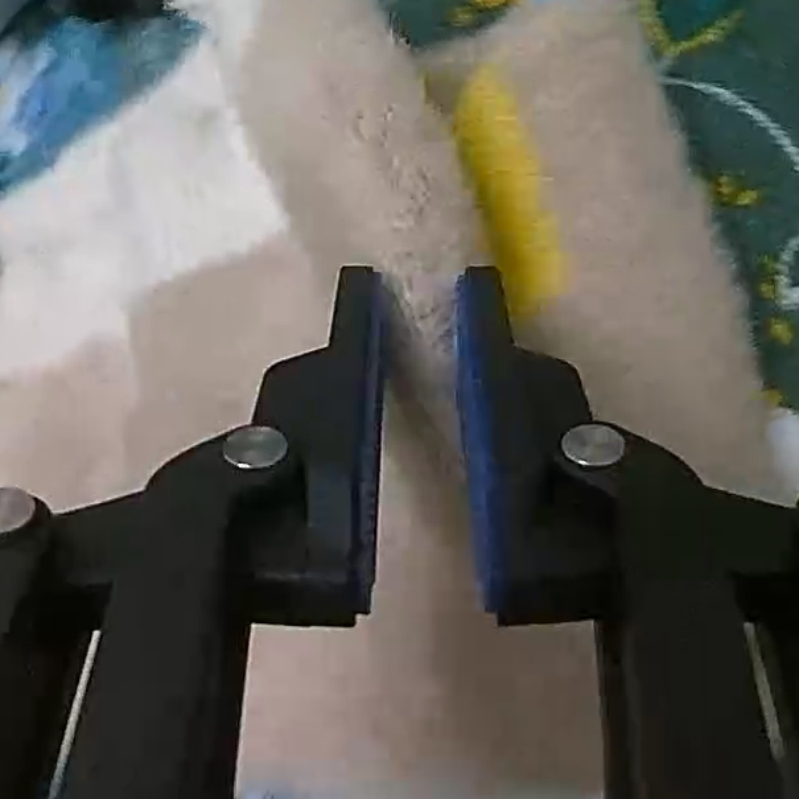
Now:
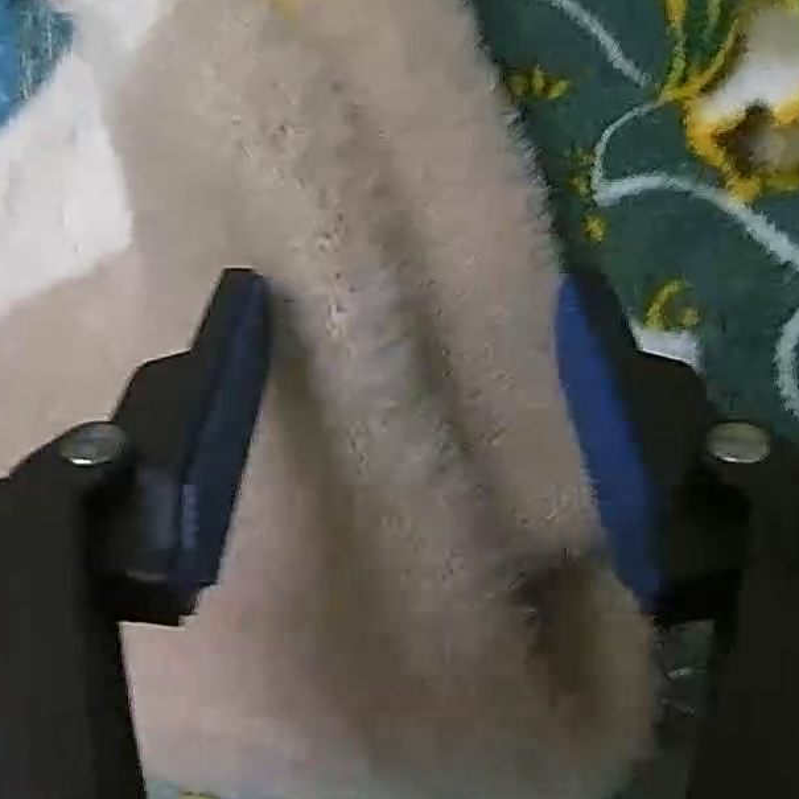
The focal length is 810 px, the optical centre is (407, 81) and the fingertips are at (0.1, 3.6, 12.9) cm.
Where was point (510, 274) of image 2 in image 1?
[704, 360]
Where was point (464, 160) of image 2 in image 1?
[659, 254]
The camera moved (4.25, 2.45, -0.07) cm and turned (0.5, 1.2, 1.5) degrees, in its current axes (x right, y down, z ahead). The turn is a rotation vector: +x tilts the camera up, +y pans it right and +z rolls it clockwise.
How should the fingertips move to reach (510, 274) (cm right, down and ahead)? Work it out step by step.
In image 1: (704, 360)
Lens distortion: too large to triangulate
Estimated depth ≈ 13.9 cm
Right of the camera = (x − centre x) × depth / focal length = (510 − 407) × 13.9 / 810 = 1.8 cm
Down from the camera = (y − centre y) × depth / focal length = (274 − 81) × 13.9 / 810 = 3.3 cm
From the fingertips = (right, down, depth) − fingertips = (1.8, 3.3, 13.9) − (0.1, 3.6, 12.9) = (1.7, -0.3, 1.0) cm
Between the fingers? maybe
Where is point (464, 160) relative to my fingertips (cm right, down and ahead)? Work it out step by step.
In image 1: (659, 254)
Lens distortion: too large to triangulate
Estimated depth ≈ 15.1 cm
Right of the camera = (x − centre x) × depth / focal length = (464 − 407) × 15.1 / 810 = 1.1 cm
Down from the camera = (y − centre y) × depth / focal length = (160 − 81) × 15.1 / 810 = 1.5 cm
From the fingertips = (right, down, depth) − fingertips = (1.1, 1.5, 15.1) − (0.1, 3.6, 12.9) = (1.0, -2.1, 2.2) cm
Between the fingers? no
